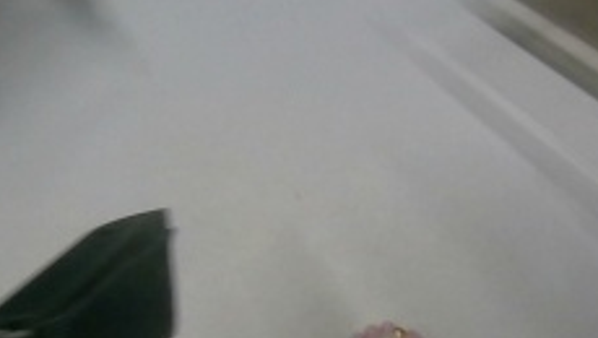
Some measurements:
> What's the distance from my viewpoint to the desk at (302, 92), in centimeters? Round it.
23
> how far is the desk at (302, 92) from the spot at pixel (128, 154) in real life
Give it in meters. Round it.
0.07
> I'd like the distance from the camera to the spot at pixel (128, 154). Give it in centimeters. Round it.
23
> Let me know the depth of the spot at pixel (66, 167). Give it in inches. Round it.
9
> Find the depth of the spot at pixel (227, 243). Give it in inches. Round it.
7
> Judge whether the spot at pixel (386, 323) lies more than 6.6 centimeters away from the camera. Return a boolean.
True
